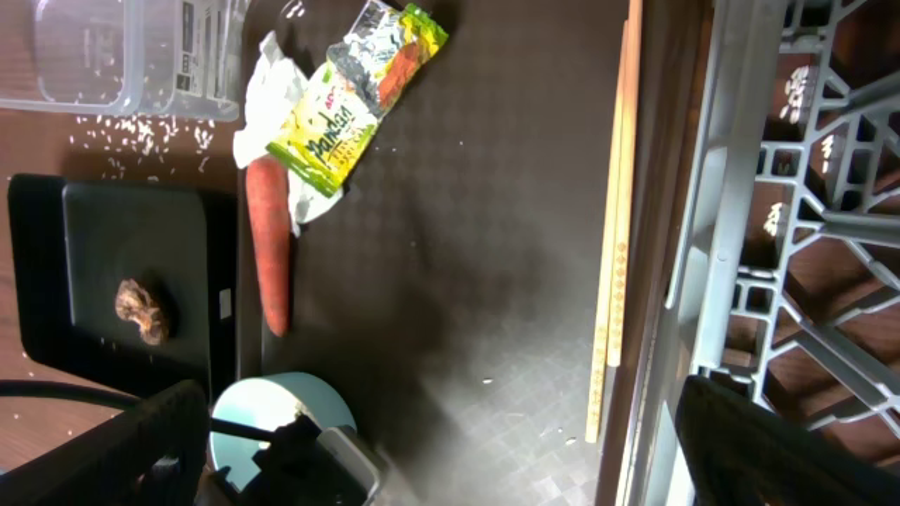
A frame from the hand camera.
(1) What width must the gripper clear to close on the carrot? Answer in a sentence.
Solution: A gripper closing on the carrot needs an opening of about 2.4 centimeters.
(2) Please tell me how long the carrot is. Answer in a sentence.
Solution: Tip to tip, the carrot measures about 13.3 centimeters.
